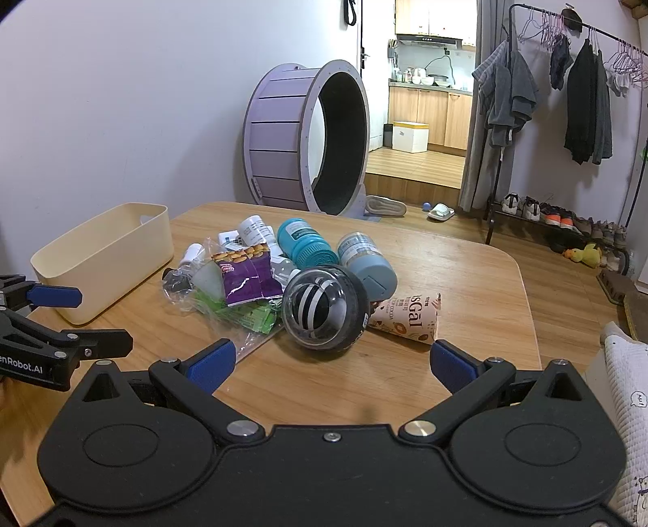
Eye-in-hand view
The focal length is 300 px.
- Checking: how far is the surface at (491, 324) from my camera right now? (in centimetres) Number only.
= 27.7
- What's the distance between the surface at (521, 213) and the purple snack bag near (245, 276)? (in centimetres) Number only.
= 179.3
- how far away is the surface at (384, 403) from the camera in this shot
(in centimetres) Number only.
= 20.4
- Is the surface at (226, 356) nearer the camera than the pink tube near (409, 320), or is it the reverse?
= surface at (226, 356)
